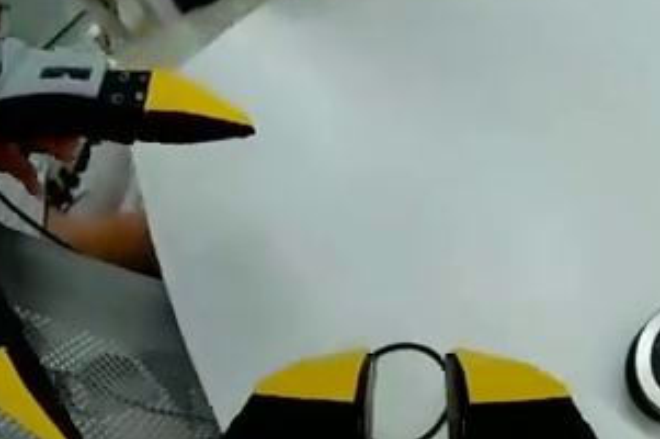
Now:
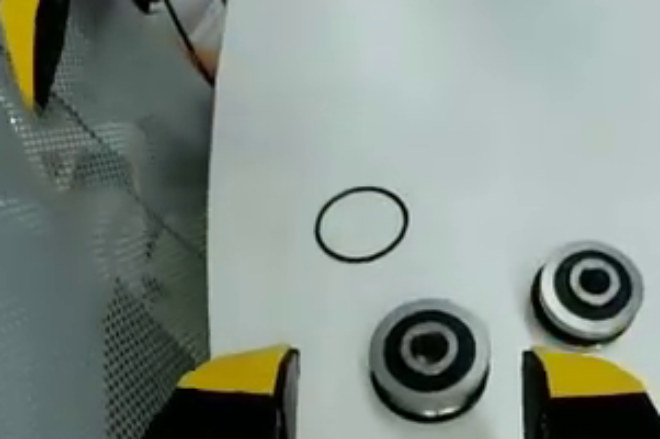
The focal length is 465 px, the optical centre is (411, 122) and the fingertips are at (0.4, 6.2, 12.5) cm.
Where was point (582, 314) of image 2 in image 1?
out of view
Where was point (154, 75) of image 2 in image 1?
[111, 312]
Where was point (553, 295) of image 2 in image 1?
[650, 376]
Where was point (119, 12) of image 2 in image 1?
[49, 270]
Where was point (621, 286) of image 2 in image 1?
out of view
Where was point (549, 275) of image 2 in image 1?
[644, 352]
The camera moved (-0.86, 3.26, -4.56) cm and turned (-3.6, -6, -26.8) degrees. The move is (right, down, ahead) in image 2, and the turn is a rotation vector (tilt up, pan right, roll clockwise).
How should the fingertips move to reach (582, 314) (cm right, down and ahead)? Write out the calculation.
Same point in image 1: out of view, so can't triangulate
Depth ≈ 14.9 cm
Right of the camera ≈ 6.1 cm
Down from the camera ≈ 6.9 cm
Offset = (right, down, depth) - fingertips = (6.1, 6.9, 14.9) - (0.4, 6.2, 12.5) = (5.7, 0.7, 2.4) cm
Would closing now pinch that exact spot? no
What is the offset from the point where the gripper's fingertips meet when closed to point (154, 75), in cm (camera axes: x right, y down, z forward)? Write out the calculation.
Same point in image 1: (111, 312)
Lens distortion: too large to triangulate
Depth ≈ 26.7 cm
Right of the camera ≈ -16.6 cm
Down from the camera ≈ -3.1 cm
Offset = (right, down, depth) - fingertips = (-16.6, -3.1, 26.7) - (0.4, 6.2, 12.5) = (-17.0, -9.3, 14.2) cm
Would closing now pinch that exact spot? no
